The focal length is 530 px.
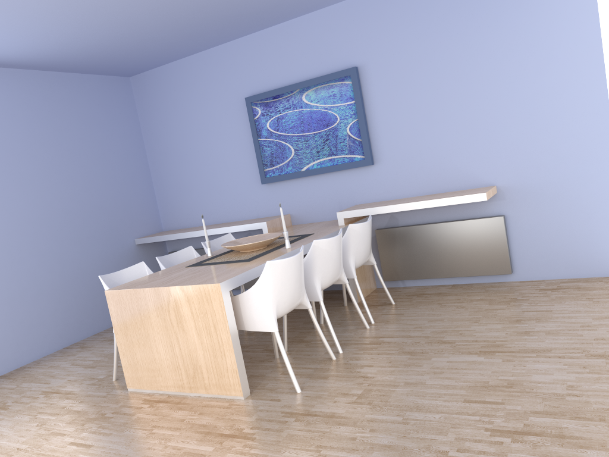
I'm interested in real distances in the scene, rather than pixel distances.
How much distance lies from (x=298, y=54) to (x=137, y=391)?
132 inches

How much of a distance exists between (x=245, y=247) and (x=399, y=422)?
1.89 m

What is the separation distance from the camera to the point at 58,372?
437cm

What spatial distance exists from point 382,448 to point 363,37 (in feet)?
11.9

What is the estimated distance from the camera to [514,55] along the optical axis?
13.8ft

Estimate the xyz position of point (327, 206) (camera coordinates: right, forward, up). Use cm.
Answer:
(23, 526, 22)

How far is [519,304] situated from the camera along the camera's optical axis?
3.92 meters

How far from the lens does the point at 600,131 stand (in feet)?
13.2

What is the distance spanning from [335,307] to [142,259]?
8.35 feet

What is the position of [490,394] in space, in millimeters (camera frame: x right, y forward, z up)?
(933, 2649, -835)

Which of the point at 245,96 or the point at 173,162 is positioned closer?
the point at 245,96

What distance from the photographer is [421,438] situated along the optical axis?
2.37 metres

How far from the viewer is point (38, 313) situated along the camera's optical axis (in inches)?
194

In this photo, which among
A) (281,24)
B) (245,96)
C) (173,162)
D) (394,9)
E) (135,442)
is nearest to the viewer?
(135,442)

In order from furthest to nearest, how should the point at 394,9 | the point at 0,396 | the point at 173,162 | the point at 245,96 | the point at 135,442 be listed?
1. the point at 173,162
2. the point at 245,96
3. the point at 394,9
4. the point at 0,396
5. the point at 135,442

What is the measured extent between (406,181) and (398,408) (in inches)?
101

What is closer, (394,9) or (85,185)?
(394,9)

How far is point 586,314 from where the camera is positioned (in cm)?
348

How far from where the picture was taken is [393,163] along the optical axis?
4.85 metres

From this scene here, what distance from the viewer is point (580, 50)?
398cm

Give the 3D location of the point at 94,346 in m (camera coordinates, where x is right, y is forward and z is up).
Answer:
(-1.98, 4.97, -1.11)

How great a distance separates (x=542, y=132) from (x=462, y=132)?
0.62 metres

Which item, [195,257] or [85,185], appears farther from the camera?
[85,185]
